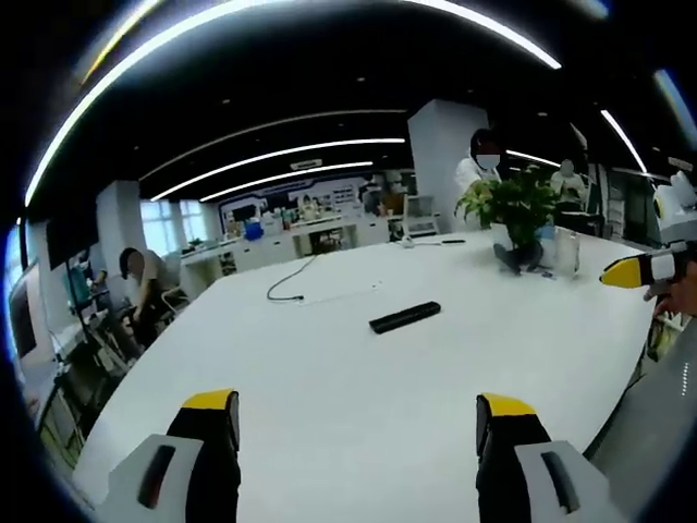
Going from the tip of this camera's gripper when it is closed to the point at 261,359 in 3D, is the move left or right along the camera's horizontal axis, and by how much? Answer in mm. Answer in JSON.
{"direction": "left", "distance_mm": 178}

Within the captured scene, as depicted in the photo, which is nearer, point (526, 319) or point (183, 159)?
point (526, 319)

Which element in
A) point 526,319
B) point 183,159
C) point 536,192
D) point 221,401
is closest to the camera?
point 221,401

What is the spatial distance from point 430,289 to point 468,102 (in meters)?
3.110

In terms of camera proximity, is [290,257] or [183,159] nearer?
[290,257]

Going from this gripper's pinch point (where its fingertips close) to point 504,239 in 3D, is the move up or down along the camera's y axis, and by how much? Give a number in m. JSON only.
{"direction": "up", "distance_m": 0.179}

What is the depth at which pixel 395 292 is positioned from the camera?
0.579m

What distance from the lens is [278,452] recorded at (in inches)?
7.68

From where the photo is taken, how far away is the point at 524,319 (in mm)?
356

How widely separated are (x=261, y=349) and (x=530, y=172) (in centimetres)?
92.6

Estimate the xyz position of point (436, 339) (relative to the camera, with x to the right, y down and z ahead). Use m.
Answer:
(0.131, 0.105, 0.371)

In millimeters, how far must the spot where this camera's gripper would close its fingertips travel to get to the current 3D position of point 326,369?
241

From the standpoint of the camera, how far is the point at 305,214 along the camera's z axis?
12.703 ft

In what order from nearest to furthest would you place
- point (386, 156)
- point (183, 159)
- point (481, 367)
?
point (481, 367), point (183, 159), point (386, 156)

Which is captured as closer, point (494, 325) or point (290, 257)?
point (494, 325)

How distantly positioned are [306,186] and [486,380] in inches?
194.02

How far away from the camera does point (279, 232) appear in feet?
9.350

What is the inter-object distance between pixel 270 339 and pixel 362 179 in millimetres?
4668

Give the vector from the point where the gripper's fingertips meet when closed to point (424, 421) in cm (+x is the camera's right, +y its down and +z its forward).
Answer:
(7.7, 11.5, 9.7)

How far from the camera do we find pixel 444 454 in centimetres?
17.1

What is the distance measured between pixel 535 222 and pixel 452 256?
335 mm

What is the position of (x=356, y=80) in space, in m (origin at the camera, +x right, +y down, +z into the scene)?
(-0.035, -2.368, 2.004)

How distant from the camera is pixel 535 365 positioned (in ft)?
0.806

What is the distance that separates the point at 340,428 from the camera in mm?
229

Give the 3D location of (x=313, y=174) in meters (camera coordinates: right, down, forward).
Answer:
(-1.003, -2.223, 4.563)

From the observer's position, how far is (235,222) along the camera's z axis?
3.883 metres

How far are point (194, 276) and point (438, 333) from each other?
9.176ft
